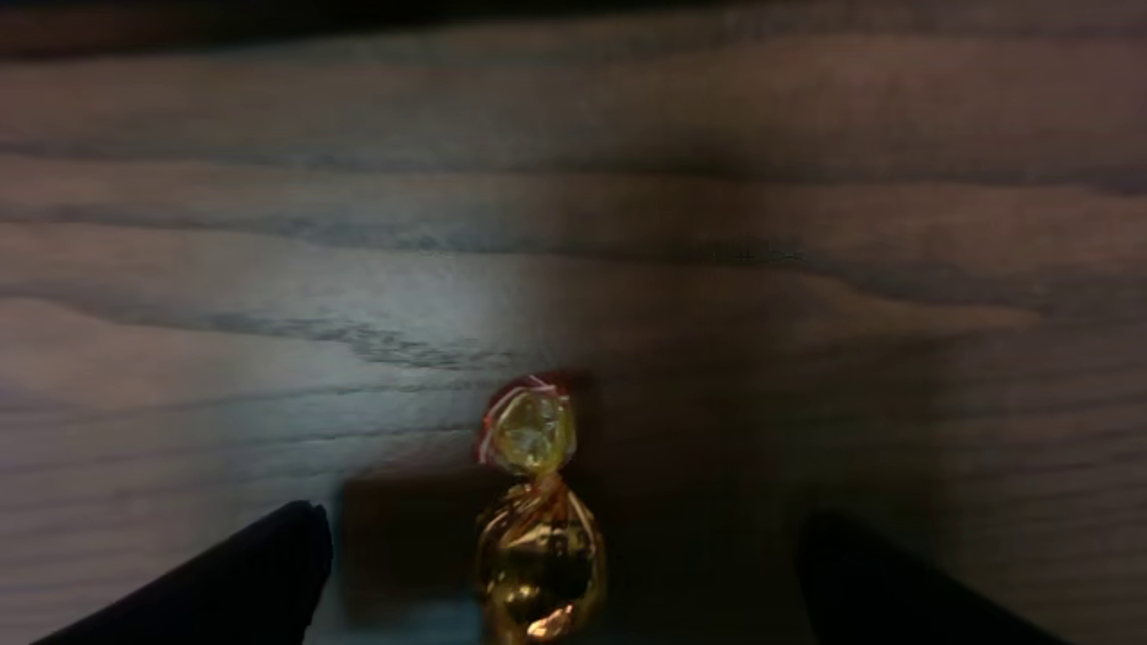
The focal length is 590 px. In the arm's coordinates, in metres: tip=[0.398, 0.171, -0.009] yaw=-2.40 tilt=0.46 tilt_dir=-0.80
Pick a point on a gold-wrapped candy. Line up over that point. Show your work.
Gold-wrapped candy: pixel (534, 520)
Going straight down, the gripper lands at: (572, 508)
Error right in the picture ≈ -0.006 m
Error up in the picture ≈ 0.000 m
Picture right, in the arm's axes = (cos(yaw), sin(yaw)) = (cos(-2.40), sin(-2.40)) = (-0.737, -0.675)
Picture up, in the arm's axes = (-sin(yaw), cos(yaw)) = (0.675, -0.737)
Move = error right · picture right + error up · picture up = -0.006 · (-0.737, -0.675) + 0.000 · (0.675, -0.737) = (0.004, 0.004) m
Goal = tip + move = (0.398, 0.171) + (0.004, 0.004) = (0.402, 0.175) m
Length of the move = √(0.004² + 0.004²) = 0.006 m
Already lined up (within 0.02 m)? 0.006 < 0.02, so yes
